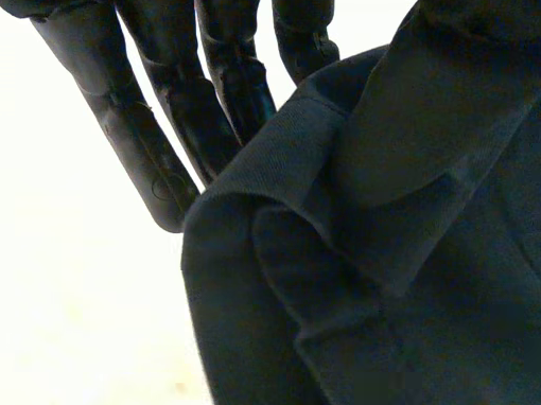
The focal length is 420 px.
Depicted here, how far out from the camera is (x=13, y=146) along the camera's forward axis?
2.628 ft

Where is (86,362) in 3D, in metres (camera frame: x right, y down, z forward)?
(-0.312, 0.271, 0.703)

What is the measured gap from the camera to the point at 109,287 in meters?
0.74

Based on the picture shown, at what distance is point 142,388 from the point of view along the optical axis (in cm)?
69.7

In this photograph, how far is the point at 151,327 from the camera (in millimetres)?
727

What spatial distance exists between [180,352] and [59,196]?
1.190 feet

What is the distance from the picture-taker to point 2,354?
2.287ft

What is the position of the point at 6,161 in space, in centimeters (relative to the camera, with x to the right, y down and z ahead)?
(-48.9, -7.5, 79.2)

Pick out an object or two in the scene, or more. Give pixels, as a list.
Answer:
- shorts (423, 336)

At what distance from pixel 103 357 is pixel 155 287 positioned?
0.14m

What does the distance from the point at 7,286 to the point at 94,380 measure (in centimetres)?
22.3

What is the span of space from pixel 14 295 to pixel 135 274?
20.4cm

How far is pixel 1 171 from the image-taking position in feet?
2.58

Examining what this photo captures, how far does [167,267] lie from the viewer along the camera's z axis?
0.76 meters

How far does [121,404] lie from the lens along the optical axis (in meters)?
0.69
